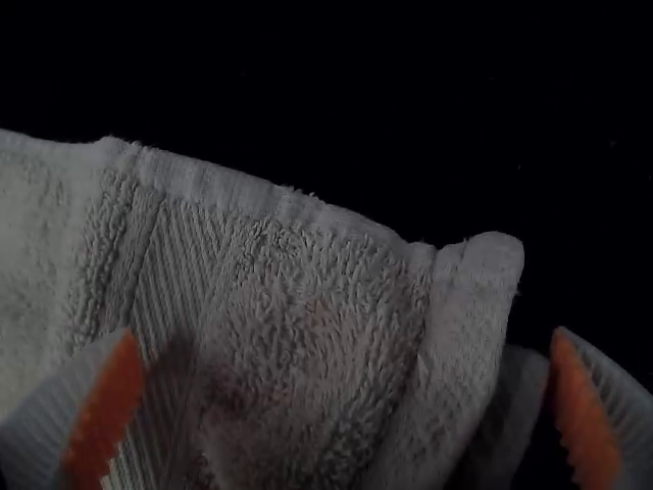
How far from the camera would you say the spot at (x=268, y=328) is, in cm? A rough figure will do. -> 13
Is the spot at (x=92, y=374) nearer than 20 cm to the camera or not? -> yes
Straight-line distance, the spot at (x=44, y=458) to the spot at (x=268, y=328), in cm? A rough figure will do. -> 7
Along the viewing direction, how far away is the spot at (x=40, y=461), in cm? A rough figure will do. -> 8
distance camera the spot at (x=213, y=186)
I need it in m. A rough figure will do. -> 0.14
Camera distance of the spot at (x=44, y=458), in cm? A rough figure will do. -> 8
